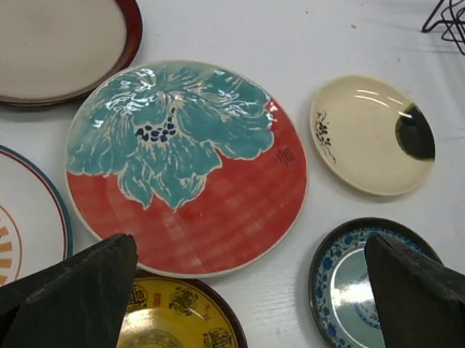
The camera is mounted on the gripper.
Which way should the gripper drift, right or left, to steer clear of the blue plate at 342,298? Left.
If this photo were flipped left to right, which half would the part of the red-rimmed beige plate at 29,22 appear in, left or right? Right.
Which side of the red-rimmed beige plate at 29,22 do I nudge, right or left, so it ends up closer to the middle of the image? Left.
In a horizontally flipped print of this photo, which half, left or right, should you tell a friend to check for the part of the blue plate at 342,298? Left.
